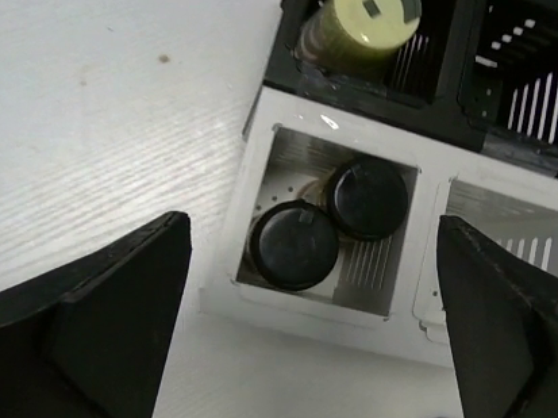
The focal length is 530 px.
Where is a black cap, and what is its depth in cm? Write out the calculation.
Pixel: (293, 237)
Edges: (274, 206), (313, 284)
Apparent span = sqrt((313 - 274)**2 + (284 - 206)**2) = 87 px
True span ~ 3.9 cm
Depth = focal length * true span / apparent span = 530 * 3.9 / 87 = 23.8 cm
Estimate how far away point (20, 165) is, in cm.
34.0
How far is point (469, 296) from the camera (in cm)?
11.3
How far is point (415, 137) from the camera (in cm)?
26.7
